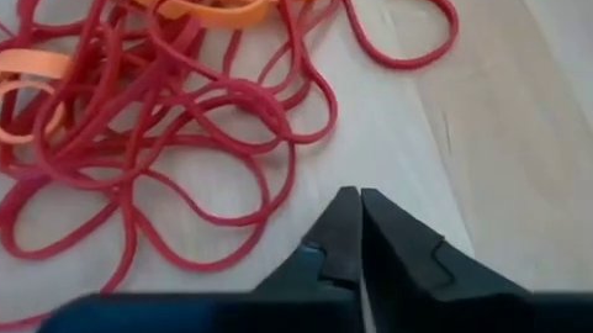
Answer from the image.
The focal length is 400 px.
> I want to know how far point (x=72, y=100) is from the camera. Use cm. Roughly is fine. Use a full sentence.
The depth of point (x=72, y=100) is 12 centimetres.
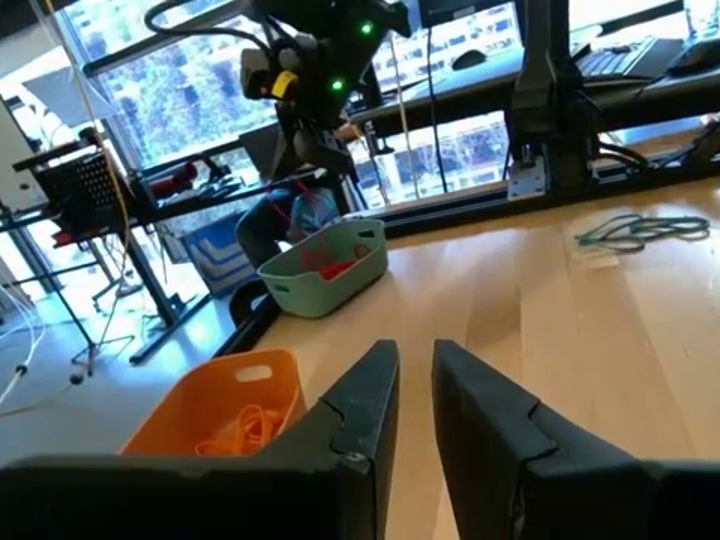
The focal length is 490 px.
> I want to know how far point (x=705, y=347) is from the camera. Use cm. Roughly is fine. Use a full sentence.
The depth of point (x=705, y=347) is 32 centimetres.
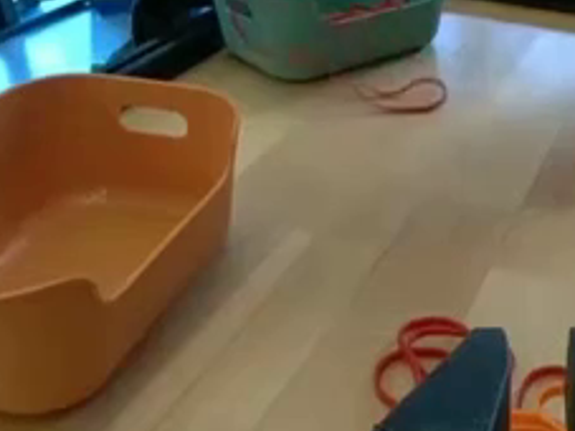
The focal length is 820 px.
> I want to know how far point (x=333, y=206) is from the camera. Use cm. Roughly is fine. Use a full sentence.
The depth of point (x=333, y=206) is 39 centimetres.
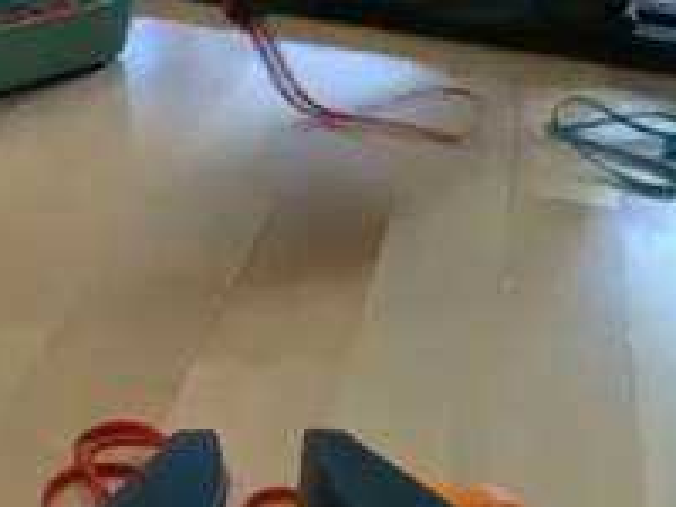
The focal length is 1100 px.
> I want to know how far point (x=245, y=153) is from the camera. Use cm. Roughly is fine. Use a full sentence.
The depth of point (x=245, y=153) is 49 centimetres.
